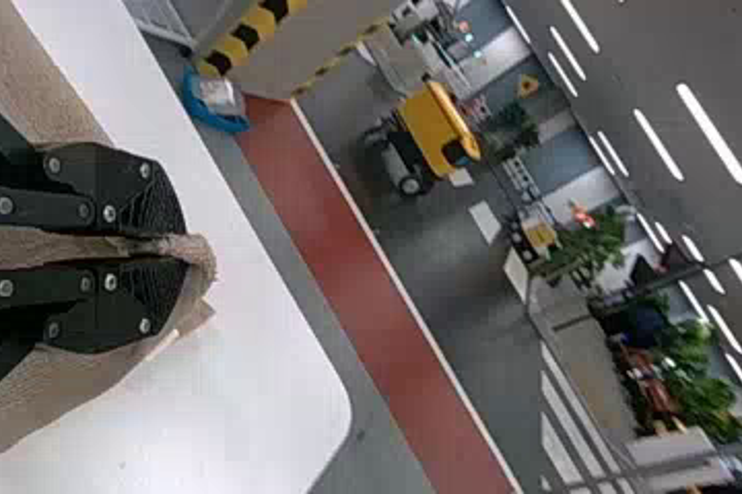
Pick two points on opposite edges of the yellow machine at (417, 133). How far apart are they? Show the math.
Actual size ≈ 71.7 cm
Endpoints: (399, 107), (446, 174)
Size in pixels = sqrt((446 - 399)^2 + (174 - 107)^2) = 82 px
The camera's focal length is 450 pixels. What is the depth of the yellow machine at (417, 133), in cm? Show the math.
Depth = focal length * actual size / size in pixels = 450 * 71.7 / 82 = 393.5 cm
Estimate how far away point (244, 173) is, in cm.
205.2
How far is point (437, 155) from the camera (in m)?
3.716
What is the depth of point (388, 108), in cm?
546.3
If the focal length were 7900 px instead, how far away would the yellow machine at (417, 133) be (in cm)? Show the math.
Depth = focal length * actual size / size in pixels = 7900 * 71.7 / 82 = 6907.7 cm
